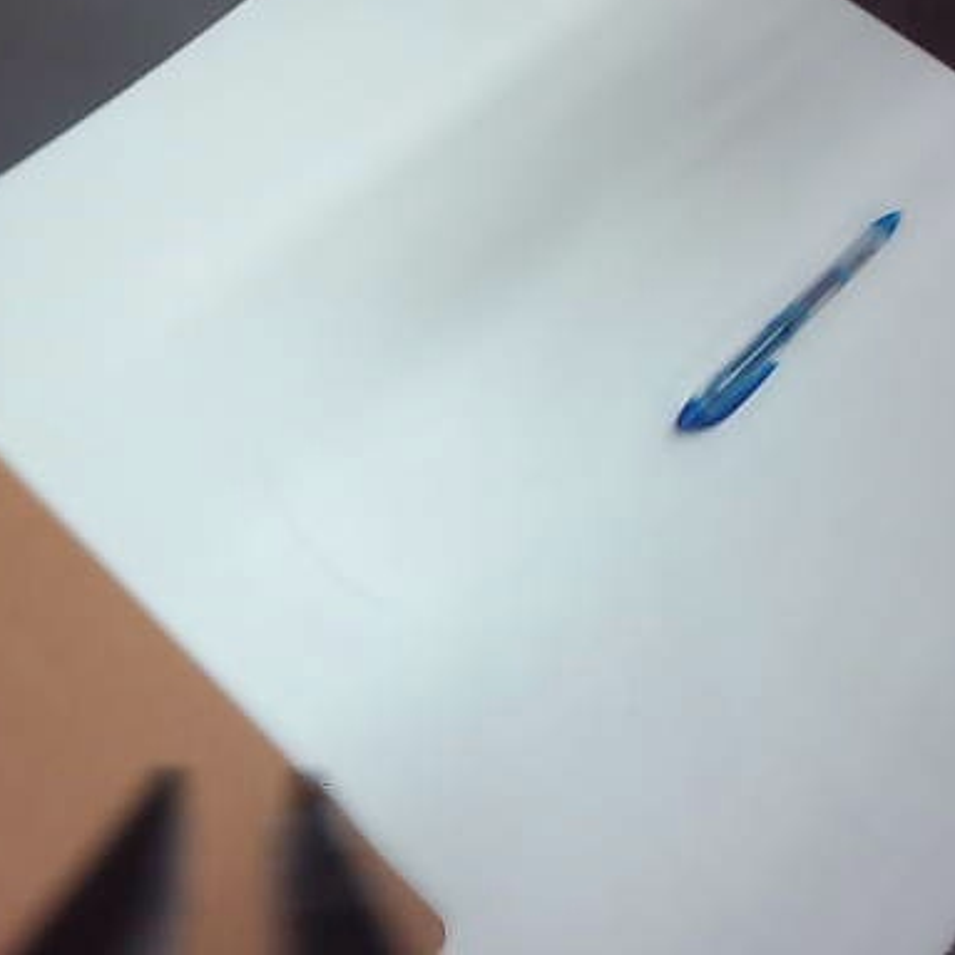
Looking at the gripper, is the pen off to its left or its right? right
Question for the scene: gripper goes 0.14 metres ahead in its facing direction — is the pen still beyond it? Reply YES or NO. YES
